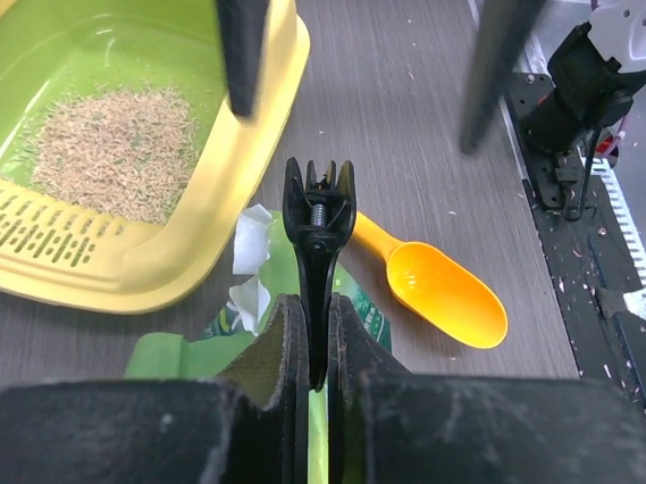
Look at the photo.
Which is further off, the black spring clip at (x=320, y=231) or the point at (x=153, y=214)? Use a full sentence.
For the black spring clip at (x=320, y=231) versus the point at (x=153, y=214), the deeper object is the point at (x=153, y=214).
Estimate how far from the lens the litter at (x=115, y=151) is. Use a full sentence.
From the viewpoint of this photo, the litter at (x=115, y=151) is 443 mm away.
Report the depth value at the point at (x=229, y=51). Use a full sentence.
In camera coordinates, the point at (x=229, y=51) has a depth of 125 mm.
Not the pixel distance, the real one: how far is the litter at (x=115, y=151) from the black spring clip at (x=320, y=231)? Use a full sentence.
The 3D distance between the litter at (x=115, y=151) and the black spring clip at (x=320, y=231) comes to 372 mm.
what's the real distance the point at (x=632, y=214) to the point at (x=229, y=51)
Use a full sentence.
Measured point to point, the point at (x=632, y=214) and the point at (x=229, y=51) are 561 mm apart.
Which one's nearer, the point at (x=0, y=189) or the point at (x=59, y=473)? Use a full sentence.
Of the two, the point at (x=0, y=189) and the point at (x=59, y=473), the one nearest the camera is the point at (x=59, y=473).
